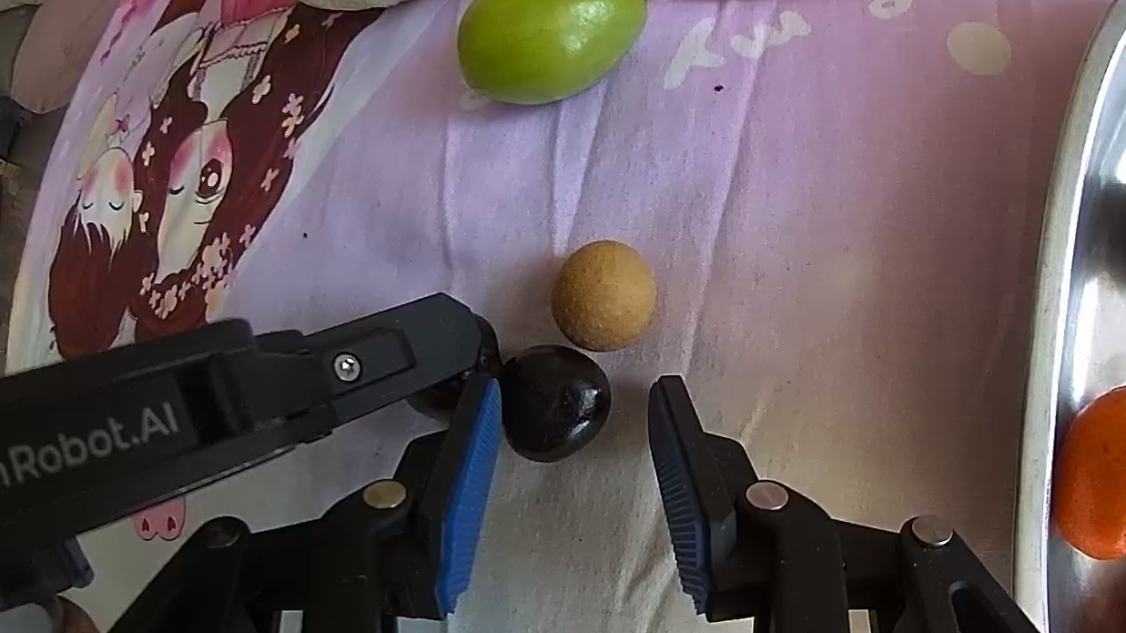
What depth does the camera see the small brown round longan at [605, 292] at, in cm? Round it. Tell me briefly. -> Its depth is about 12 cm.
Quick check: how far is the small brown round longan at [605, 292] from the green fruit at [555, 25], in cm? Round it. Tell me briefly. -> About 7 cm, straight-line.
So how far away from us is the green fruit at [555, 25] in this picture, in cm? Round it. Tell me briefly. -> Roughly 14 cm from the viewpoint.
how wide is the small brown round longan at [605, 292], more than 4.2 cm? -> No.
